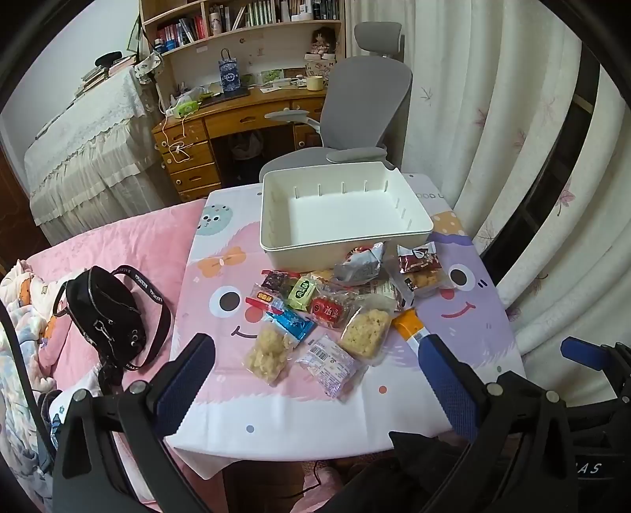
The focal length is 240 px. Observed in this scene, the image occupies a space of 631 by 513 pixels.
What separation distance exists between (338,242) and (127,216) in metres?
1.69

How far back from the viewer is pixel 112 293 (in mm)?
500

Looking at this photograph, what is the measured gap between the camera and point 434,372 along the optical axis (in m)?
0.09

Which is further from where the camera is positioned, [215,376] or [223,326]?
[223,326]

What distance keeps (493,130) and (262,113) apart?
1.17 m

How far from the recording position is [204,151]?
1.23 meters

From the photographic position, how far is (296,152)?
1.14 metres

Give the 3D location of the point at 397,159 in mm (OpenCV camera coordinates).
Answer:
(330, -428, 856)

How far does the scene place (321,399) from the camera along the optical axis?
0.33m

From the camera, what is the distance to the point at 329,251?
419mm

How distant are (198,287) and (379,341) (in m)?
0.37

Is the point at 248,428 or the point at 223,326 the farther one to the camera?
the point at 223,326

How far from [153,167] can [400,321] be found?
1.63 m

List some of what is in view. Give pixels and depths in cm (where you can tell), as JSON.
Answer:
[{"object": "wooden desk", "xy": [236, 118], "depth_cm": 111.3}, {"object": "cartoon cloth", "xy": [276, 419], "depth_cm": 31.6}, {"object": "empty white plastic bin", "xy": [409, 220], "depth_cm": 50.4}, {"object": "black handbag", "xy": [103, 311]}, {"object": "grey office chair", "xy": [354, 110], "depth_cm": 86.0}, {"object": "red cookie pack", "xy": [420, 268], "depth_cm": 39.8}]

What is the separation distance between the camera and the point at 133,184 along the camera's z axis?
1.16 meters

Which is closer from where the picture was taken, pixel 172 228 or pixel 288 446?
pixel 288 446

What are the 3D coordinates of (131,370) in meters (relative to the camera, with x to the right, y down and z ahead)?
(-0.468, 0.264, 0.450)

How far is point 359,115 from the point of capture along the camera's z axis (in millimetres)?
853
